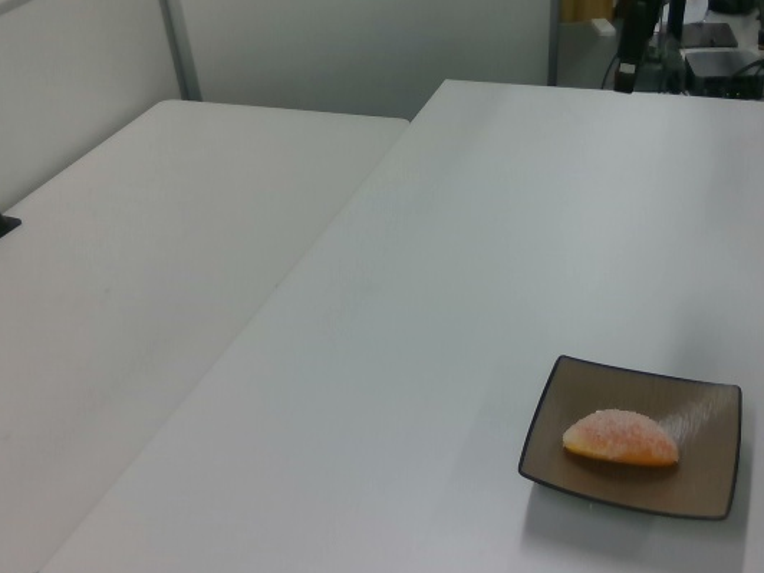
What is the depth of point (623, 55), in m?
0.951
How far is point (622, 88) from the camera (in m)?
0.990
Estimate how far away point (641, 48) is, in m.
0.941
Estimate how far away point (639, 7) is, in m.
0.925
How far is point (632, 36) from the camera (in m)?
0.939
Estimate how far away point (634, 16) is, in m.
0.930
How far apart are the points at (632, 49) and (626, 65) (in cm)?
10.2
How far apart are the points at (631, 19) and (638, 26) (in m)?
0.011
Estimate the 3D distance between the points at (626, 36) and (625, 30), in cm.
0.6
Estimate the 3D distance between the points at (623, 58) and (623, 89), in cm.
4.7
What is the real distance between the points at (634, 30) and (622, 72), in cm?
5.4
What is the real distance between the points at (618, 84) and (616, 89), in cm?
1.2
